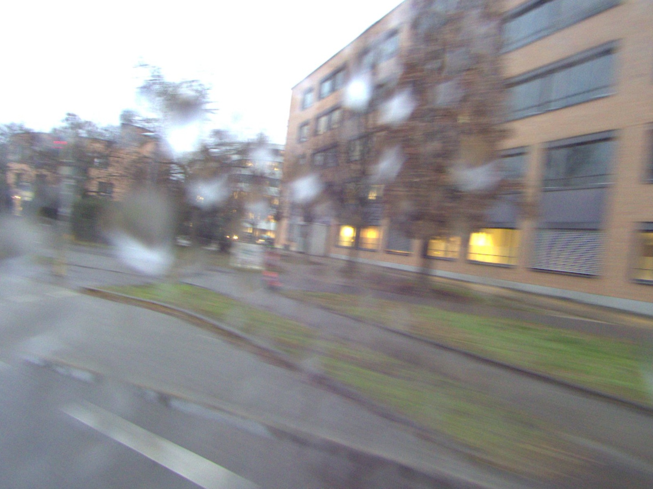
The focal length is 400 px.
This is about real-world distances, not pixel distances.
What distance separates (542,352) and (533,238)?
13.4 m

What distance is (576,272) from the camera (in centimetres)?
1697

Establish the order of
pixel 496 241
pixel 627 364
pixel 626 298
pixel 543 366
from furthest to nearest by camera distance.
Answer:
pixel 496 241, pixel 626 298, pixel 627 364, pixel 543 366

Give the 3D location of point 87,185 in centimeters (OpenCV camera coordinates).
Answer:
(-1218, -289, 2007)

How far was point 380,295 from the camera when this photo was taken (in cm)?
1291

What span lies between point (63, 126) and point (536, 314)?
2409 centimetres

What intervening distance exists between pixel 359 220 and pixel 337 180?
78.2 inches

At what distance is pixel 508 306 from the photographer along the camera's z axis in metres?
13.5

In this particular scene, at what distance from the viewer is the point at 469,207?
12.5 metres

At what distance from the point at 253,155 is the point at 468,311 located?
7315 millimetres

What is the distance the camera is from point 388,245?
93.8ft

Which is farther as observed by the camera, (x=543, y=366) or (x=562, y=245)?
(x=562, y=245)

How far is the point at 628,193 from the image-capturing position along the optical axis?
15626 millimetres

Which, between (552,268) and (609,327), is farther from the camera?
(552,268)

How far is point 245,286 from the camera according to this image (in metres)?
11.4

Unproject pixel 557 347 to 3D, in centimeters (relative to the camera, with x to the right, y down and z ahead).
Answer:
(414, 179, 738)

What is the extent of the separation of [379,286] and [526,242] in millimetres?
8725

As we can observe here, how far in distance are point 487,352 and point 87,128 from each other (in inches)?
873

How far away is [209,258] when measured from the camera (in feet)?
62.7

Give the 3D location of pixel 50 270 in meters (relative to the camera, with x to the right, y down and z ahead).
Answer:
(-7.28, 0.66, 10.31)

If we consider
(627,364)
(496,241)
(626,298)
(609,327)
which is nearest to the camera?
(627,364)

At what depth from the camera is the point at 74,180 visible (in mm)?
9564
